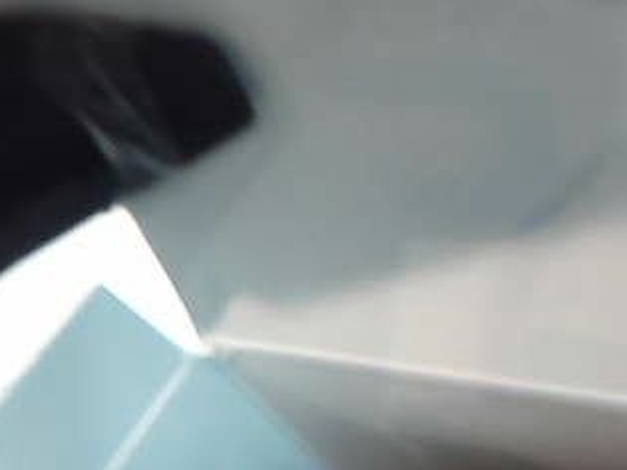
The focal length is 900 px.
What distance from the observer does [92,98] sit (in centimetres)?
8.7

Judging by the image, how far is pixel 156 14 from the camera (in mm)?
85

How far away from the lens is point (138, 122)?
0.291ft

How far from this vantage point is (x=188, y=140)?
0.297ft

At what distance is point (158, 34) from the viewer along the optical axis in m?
0.085

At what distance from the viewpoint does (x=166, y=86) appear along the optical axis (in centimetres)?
8.6

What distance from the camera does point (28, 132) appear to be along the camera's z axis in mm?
91

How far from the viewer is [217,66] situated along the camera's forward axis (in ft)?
0.290
